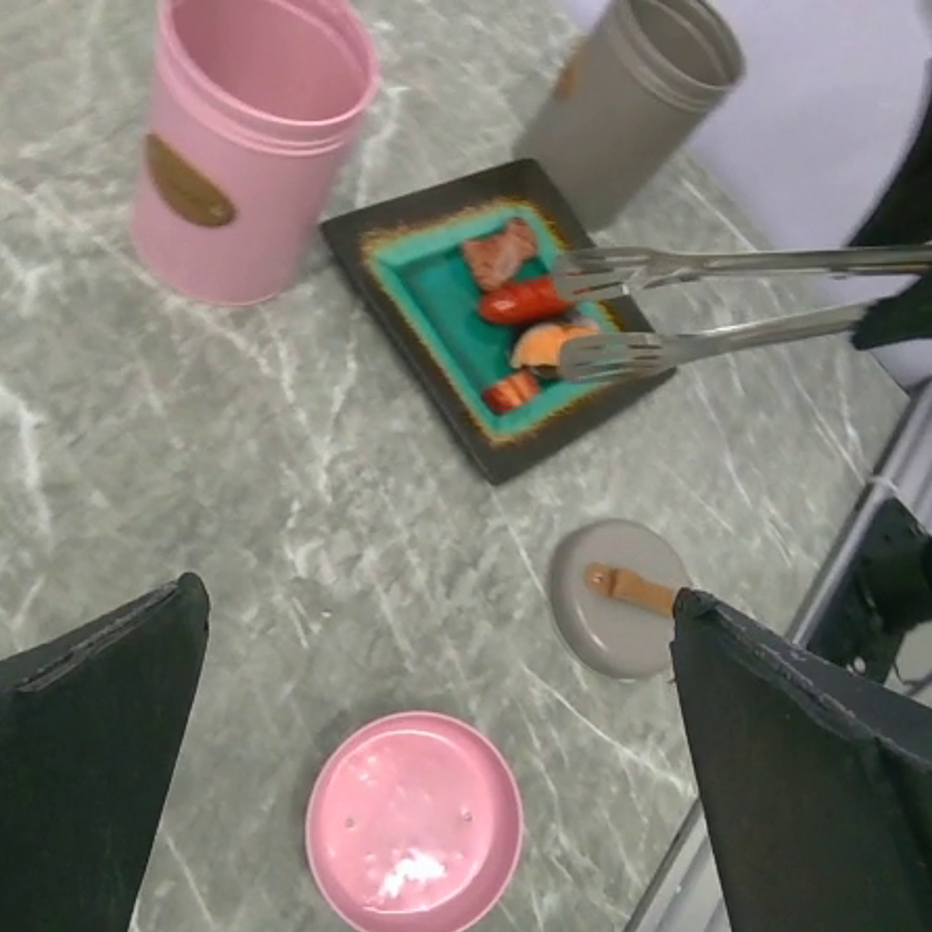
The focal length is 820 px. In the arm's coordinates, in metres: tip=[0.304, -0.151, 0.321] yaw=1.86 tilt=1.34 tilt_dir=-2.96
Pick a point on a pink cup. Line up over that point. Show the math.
Pink cup: at (266, 84)
Spot straight below the gripper: (199, 777)
Gap right in the picture ~ -0.031 m (measured in the arm's xy plane; from this camera angle, the point appears right of the landing spot)
Gap up in the picture ~ 0.363 m
Picture right, in the arm's axes = (cos(yaw), sin(yaw)) = (cos(1.86), sin(1.86)) = (-0.285, 0.958)
Picture up, in the arm's axes = (-sin(yaw), cos(yaw)) = (-0.958, -0.285)
Move = gap right * picture right + gap up * picture up = -0.031 * (-0.285, 0.958) + 0.363 * (-0.958, -0.285) = (-0.339, -0.133) m
Target = tip + move = (0.304, -0.151) + (-0.339, -0.133) = (-0.035, -0.284) m
Distance to move = sqrt((-0.339)**2 + (-0.133)**2) = 0.364 m
Lined up already (within 0.02 m)? 0.364 >= 0.02, so no
